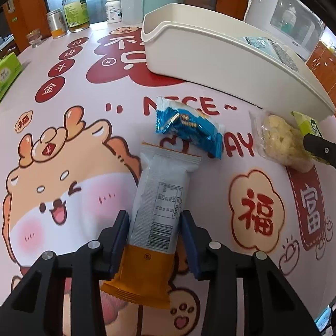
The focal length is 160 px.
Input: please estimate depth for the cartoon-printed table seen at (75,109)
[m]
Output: It's about 0.16 m away.
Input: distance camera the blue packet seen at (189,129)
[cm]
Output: 14 cm, roughly.
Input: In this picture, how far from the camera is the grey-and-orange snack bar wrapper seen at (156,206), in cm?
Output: Looks like 11 cm.
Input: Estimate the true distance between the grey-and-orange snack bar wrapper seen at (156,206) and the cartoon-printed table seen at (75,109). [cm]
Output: Close to 15 cm.
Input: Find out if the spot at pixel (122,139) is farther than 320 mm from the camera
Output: No
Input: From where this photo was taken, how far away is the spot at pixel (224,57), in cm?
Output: It's about 15 cm away.
